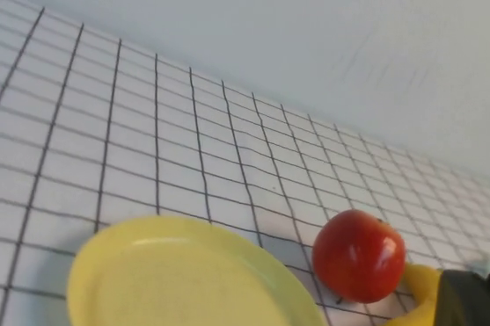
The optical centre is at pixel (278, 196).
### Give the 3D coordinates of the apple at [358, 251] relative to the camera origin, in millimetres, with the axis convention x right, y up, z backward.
(63, -44, -419)

